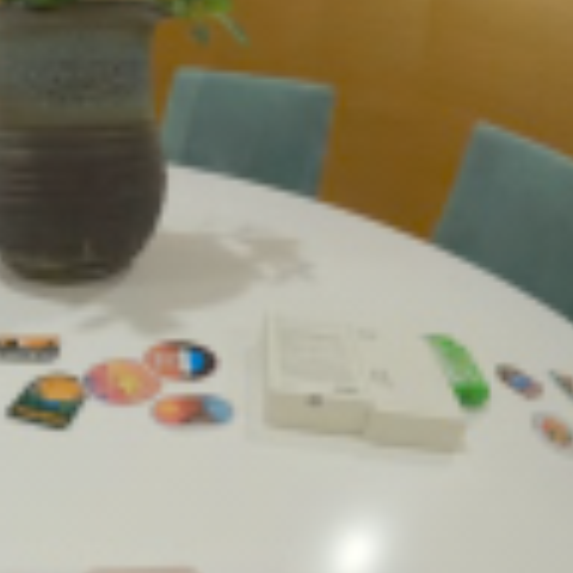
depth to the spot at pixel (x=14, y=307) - 44 cm.
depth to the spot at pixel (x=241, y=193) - 93 cm.
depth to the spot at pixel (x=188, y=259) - 61 cm.
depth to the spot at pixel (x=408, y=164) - 242 cm.
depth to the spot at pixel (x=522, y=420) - 43 cm.
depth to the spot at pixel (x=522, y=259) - 107 cm.
